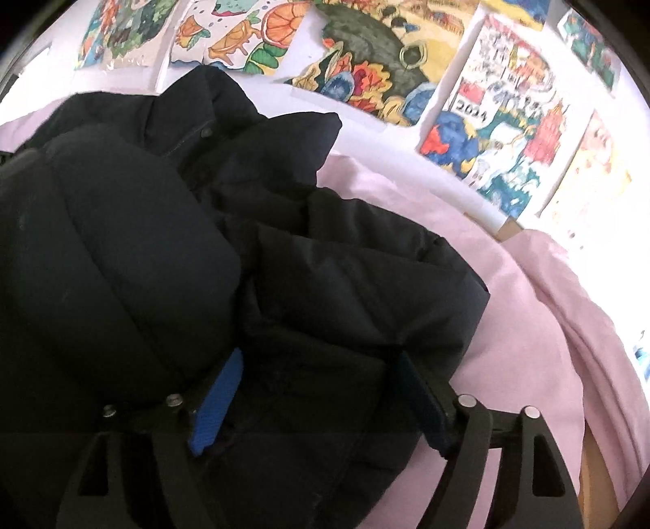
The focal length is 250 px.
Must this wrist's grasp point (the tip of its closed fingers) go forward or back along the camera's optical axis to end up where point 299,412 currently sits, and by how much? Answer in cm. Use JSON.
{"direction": "back", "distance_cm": 3.9}

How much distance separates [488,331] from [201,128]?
0.298 meters

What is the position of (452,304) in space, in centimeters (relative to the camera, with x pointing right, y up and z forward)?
(6.1, -1.1, 10.4)

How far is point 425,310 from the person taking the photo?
0.103m

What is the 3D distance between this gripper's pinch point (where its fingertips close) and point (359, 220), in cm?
7.4

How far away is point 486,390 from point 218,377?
0.424 feet

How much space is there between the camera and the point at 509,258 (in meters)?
0.198

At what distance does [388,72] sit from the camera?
28.7 centimetres

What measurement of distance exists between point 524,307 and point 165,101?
1.241 feet

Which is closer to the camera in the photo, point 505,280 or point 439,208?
point 505,280

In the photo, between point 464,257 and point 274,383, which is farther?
point 464,257

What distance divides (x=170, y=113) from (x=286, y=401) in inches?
10.65

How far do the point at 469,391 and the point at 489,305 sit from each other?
0.217 ft

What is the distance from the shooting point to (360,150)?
381mm

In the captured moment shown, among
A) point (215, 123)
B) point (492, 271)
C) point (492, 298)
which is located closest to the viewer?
point (492, 298)

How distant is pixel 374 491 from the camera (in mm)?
73

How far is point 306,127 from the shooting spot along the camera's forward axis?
0.182 m

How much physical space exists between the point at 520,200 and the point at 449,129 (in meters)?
0.201

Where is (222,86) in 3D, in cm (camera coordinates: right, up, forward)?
(-11.0, 21.4, 19.5)

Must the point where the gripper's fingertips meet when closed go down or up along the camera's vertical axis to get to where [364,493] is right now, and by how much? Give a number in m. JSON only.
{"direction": "down", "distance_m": 0.050}

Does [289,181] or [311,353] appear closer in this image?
[311,353]

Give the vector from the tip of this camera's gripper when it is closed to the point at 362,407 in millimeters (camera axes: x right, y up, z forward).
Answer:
(15, -14, -39)

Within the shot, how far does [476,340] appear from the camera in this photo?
122 mm

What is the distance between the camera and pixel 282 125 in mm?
180

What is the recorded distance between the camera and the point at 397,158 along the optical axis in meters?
0.375

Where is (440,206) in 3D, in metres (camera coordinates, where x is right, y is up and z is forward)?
(0.147, 0.092, 0.274)

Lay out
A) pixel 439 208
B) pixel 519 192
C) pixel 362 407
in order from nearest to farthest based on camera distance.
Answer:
pixel 362 407 < pixel 439 208 < pixel 519 192
